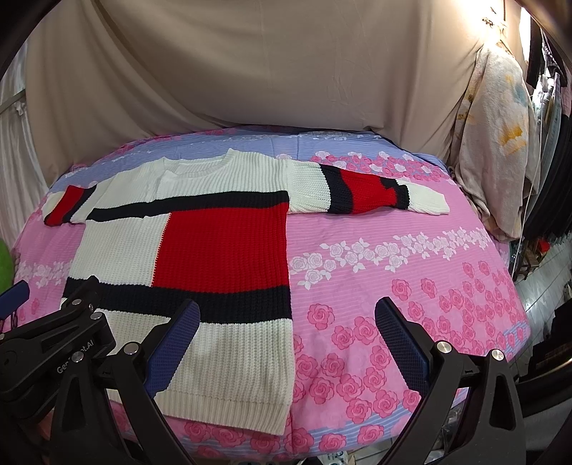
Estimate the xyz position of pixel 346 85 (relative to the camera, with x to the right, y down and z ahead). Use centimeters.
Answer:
(16.3, -43.0, 48.4)

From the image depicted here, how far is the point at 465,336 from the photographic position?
0.780 ft

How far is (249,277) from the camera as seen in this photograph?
0.303m

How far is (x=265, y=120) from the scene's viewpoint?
24.20 inches

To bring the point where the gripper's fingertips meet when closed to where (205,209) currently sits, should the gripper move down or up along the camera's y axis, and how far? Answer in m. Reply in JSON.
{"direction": "up", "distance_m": 0.095}

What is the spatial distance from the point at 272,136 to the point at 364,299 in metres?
0.536

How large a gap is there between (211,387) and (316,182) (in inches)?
16.31

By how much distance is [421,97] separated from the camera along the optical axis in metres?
0.457

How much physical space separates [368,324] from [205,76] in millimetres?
679

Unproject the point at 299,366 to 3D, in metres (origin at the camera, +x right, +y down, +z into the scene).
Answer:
(0.013, 0.151, 0.232)

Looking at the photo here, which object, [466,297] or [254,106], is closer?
[466,297]

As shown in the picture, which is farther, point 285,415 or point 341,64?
point 341,64

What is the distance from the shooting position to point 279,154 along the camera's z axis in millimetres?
532

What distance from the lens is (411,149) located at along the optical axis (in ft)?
1.924

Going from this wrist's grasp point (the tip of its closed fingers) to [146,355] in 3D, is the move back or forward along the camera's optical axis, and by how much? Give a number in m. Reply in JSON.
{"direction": "back", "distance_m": 0.068}

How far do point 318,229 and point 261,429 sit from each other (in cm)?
30.9

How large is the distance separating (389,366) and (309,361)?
0.340 ft

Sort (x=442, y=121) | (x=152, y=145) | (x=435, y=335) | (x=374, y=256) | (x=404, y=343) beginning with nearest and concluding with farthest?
(x=404, y=343) → (x=435, y=335) → (x=374, y=256) → (x=442, y=121) → (x=152, y=145)

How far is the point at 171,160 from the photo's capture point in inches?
19.88

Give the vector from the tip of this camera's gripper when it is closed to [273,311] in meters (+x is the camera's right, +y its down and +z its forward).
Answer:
(-0.020, 0.054, 0.142)

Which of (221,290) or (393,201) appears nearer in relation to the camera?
(221,290)

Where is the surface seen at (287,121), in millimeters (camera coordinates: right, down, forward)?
(-3, -366, 608)

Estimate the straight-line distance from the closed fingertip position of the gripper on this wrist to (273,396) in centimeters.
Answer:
15.2

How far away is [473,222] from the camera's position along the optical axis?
0.410 m

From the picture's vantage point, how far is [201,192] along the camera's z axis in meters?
0.424

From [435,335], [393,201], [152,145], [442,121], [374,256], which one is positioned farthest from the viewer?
[152,145]

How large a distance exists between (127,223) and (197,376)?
324 mm
